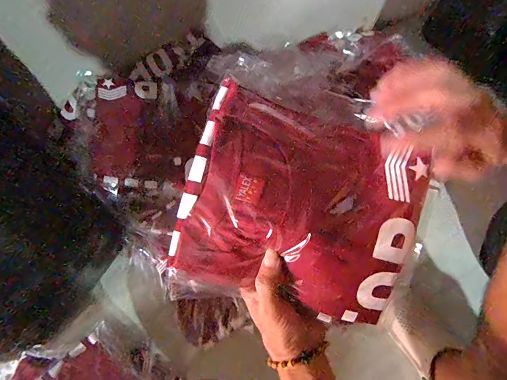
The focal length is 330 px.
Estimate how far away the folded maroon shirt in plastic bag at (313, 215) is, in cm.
32.3
